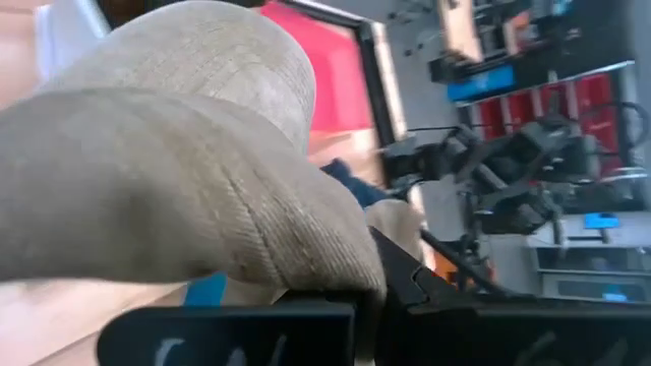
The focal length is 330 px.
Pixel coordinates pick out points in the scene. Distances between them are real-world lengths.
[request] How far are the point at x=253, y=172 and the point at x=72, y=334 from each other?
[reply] 37.2 centimeters.
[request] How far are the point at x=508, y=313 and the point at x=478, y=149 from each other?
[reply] 48.1 centimeters.
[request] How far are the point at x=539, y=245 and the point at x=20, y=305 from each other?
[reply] 498.9 centimeters.
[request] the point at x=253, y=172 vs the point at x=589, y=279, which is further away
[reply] The point at x=589, y=279.
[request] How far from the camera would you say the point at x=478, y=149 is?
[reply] 47.0 centimeters.
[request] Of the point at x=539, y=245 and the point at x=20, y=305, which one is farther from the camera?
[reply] The point at x=539, y=245.
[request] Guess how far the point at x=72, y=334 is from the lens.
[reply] 32.5 centimeters.
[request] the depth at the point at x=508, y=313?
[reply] 3.5 centimeters.
